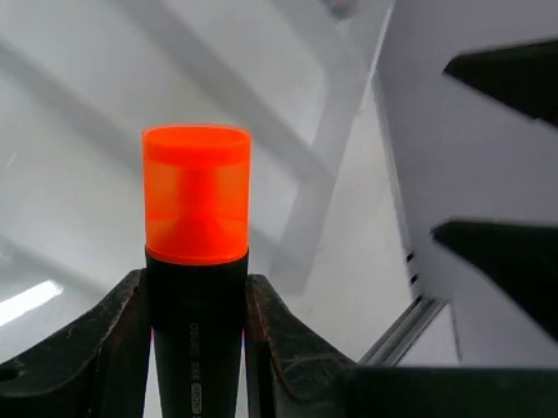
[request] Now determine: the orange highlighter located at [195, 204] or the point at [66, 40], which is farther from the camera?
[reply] point at [66, 40]
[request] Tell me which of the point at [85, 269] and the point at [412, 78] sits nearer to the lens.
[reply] point at [85, 269]
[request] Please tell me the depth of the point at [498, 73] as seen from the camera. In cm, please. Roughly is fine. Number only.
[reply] 26
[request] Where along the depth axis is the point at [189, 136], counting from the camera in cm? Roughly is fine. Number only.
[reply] 12
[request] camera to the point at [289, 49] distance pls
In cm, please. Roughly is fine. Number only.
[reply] 42
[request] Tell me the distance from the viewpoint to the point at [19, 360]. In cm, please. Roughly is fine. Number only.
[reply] 8
